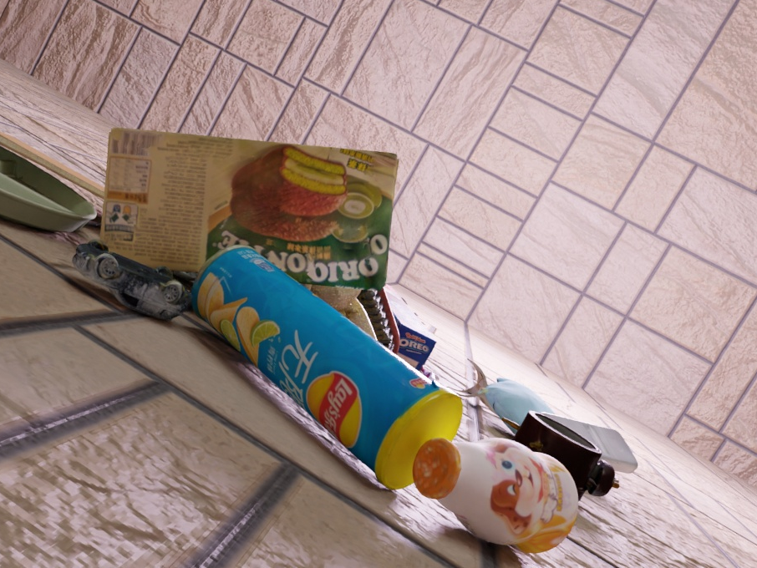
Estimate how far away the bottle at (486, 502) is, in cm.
46.8
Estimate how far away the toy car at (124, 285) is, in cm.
55.1
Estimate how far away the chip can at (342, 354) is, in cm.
53.0
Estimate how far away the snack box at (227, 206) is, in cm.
64.7
